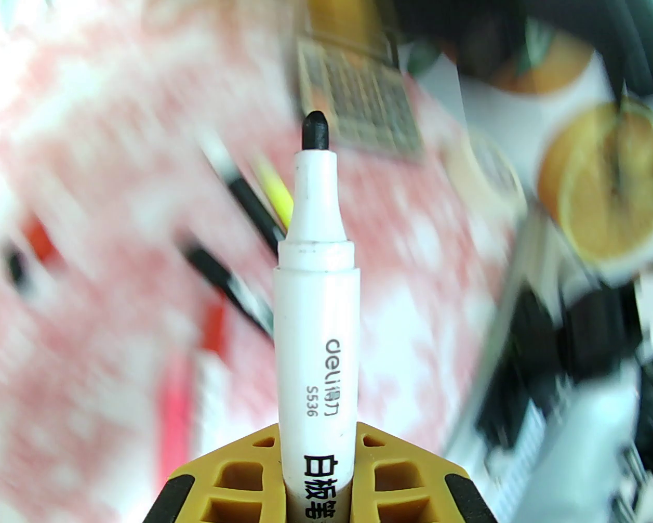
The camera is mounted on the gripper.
How far is the white marker at [314, 306] from where the picture was taken? Tell me briefly. From the lens, the white marker at [314, 306] is about 5.3 centimetres away.
